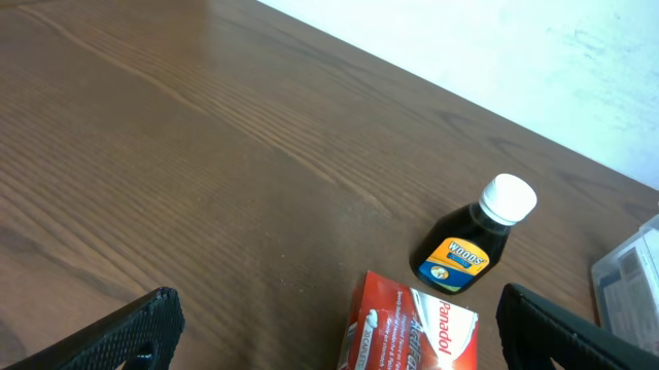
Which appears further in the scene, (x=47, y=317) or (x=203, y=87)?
(x=203, y=87)

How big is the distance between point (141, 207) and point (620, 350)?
28.8 centimetres

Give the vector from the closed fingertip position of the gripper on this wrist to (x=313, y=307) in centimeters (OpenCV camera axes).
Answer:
(-1.3, 5.5, 14.9)

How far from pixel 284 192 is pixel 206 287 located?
0.113 meters

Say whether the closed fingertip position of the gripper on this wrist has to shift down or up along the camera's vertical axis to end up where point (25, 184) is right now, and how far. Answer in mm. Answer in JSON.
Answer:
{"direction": "up", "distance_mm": 35}

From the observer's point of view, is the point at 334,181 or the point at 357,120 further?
the point at 357,120

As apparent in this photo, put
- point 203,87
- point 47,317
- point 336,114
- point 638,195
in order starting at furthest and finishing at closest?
point 638,195 > point 336,114 > point 203,87 > point 47,317

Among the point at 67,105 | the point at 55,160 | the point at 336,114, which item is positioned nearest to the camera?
the point at 55,160

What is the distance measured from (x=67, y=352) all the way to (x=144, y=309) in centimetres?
1.9

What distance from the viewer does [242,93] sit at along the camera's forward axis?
41.0 cm

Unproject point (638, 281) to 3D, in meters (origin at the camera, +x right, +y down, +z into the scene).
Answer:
(0.266, 0.083, 0.287)

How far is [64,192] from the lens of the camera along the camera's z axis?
254 mm

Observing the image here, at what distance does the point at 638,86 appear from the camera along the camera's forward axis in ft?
1.546

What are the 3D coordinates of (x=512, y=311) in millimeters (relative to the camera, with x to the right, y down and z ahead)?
(48, 34, 88)

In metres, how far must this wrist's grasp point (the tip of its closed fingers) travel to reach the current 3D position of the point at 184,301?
0.167

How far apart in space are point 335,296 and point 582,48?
0.504 m

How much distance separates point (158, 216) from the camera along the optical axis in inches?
10.29

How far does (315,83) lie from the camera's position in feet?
1.553

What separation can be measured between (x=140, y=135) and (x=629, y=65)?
62.7cm

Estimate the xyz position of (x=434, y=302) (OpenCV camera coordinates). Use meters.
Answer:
(0.071, 0.082, 0.235)

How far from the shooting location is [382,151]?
402 mm

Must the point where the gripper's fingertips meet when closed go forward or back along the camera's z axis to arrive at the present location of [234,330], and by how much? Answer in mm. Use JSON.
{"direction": "forward", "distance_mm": 123}

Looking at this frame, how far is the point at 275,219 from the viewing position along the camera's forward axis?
0.290 metres

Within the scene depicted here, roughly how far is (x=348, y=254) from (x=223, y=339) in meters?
0.117

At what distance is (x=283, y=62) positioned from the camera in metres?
0.495

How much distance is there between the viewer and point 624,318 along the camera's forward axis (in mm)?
284

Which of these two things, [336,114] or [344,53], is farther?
[344,53]
